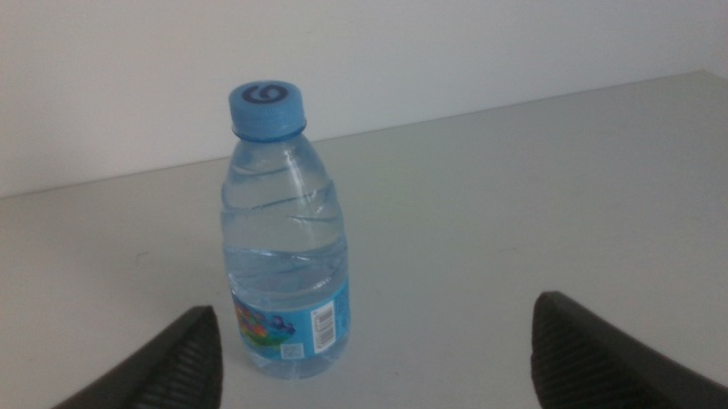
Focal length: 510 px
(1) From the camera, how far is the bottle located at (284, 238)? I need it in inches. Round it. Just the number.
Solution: 10
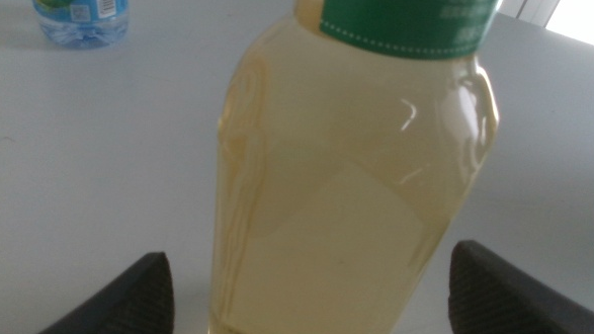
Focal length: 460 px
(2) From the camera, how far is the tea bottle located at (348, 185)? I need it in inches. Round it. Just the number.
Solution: 11
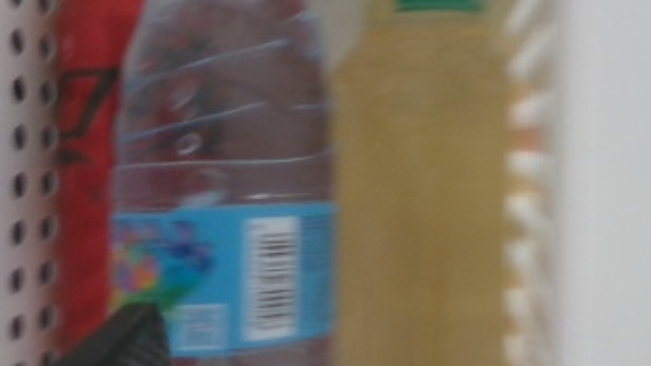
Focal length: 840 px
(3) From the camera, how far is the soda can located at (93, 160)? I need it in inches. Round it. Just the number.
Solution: 12
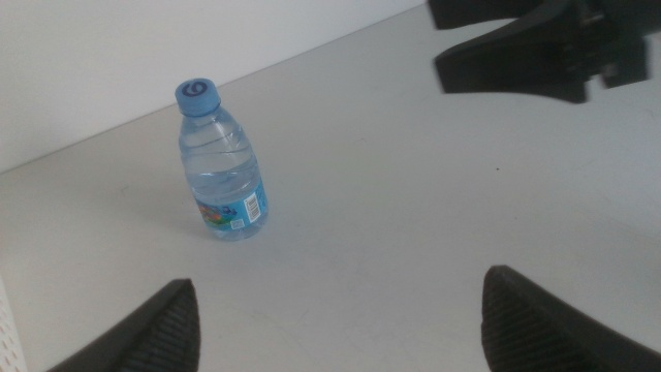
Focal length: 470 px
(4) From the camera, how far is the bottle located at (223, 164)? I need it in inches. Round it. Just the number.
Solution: 16
